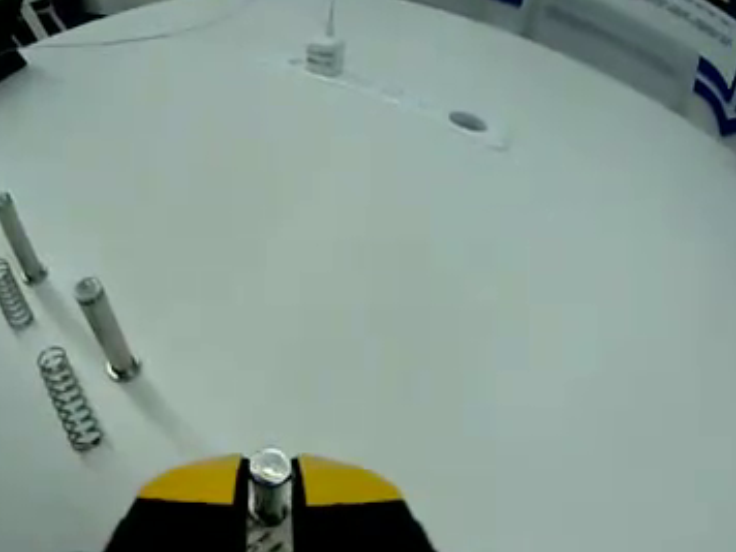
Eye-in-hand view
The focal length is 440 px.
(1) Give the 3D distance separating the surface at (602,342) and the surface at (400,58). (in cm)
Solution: Roughly 44.7 cm.
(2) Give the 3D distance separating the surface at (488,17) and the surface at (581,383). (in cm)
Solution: Roughly 206.8 cm.
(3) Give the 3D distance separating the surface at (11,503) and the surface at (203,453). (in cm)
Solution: Roughly 9.1 cm.
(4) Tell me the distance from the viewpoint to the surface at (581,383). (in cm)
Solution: Around 21.9 cm.
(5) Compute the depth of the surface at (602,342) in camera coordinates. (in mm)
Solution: The surface at (602,342) sits about 242 mm away.
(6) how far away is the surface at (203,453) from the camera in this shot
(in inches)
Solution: The camera is 6.3 in from the surface at (203,453).
